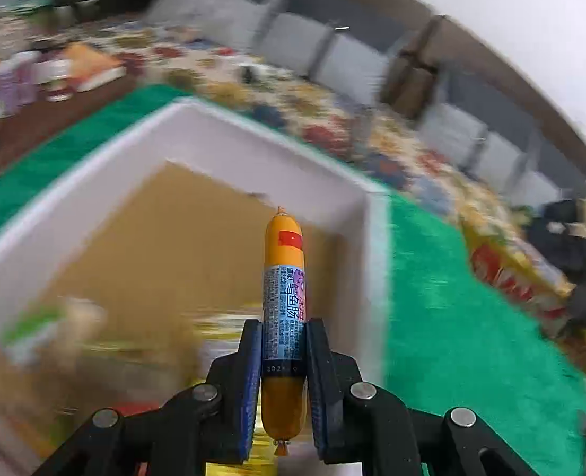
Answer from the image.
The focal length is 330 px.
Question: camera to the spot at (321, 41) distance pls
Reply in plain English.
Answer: Depth: 44.4 inches.

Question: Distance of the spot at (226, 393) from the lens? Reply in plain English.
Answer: Close to 3.1 inches.

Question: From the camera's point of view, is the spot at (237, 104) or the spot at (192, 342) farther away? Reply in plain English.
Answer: That would be the spot at (237, 104).

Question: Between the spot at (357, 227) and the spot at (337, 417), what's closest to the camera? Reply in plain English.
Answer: It looks like the spot at (337, 417) is nearer.

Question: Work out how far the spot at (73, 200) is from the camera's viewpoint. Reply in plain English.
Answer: Roughly 10.2 inches from the viewpoint.

